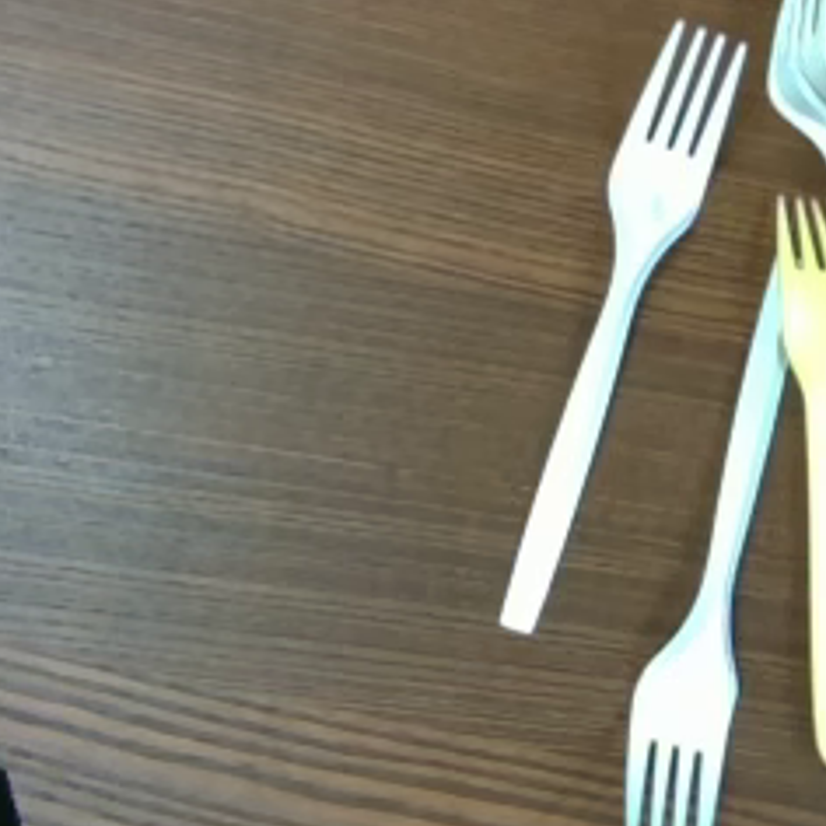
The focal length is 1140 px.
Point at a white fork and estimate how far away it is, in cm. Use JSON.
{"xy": [663, 159], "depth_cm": 31.8}
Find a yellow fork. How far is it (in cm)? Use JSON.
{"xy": [820, 271], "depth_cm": 31.6}
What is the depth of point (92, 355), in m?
0.301
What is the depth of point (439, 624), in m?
0.298
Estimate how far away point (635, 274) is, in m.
0.312
